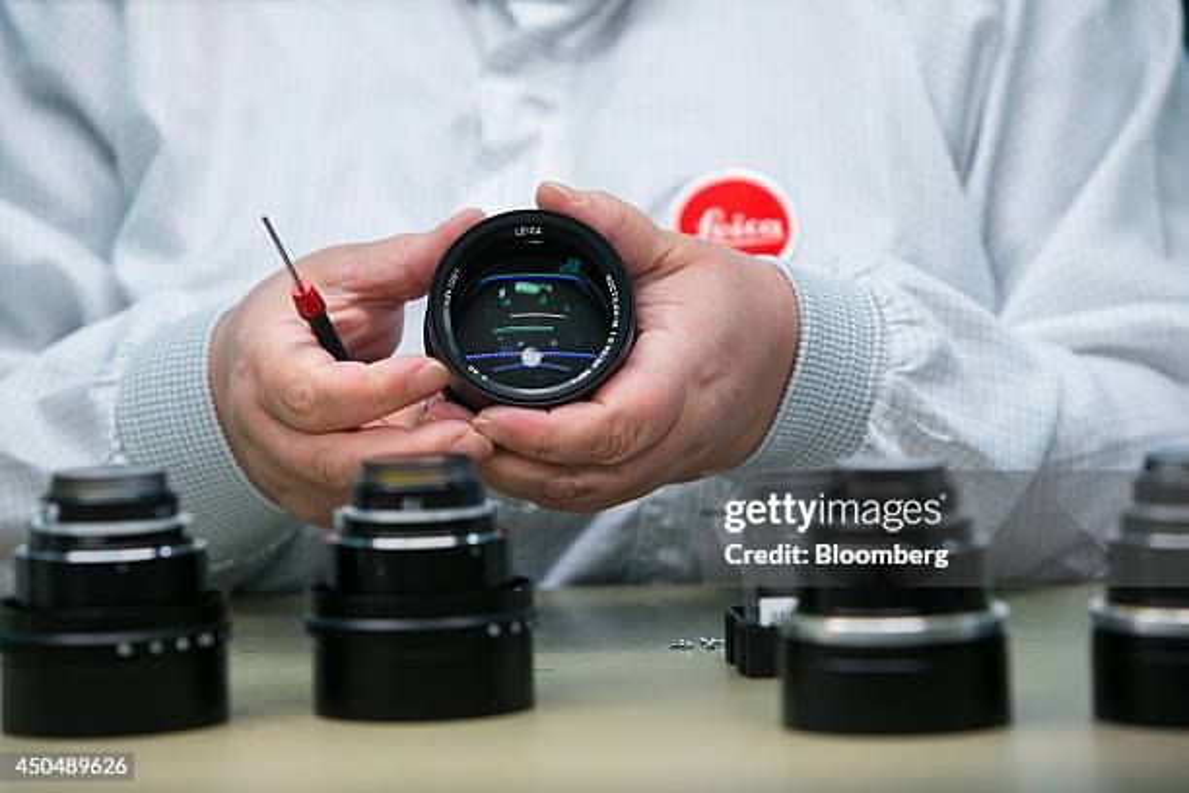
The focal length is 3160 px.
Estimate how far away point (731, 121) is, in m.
1.481
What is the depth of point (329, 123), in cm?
148.9
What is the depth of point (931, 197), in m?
1.460
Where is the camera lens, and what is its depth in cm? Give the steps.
Pixel: (894, 613)
Edge pixels: (894, 731), (896, 461)
Size in the image = sqrt((896 - 894)^2 + (731 - 461)^2) = 270 px
Physical size ≈ 7.6 cm
Distance = focal length * physical size / size in the image = 3160 * 7.6 / 270 = 88.9 cm
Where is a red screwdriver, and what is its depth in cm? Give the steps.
Pixel: (309, 304)
Edge pixels: (263, 216), (340, 360)
Size in the image = sqrt((340 - 263)^2 + (360 - 216)^2) = 163 px
Physical size ≈ 6.0 cm
Distance = focal length * physical size / size in the image = 3160 * 6.0 / 163 = 116.3 cm
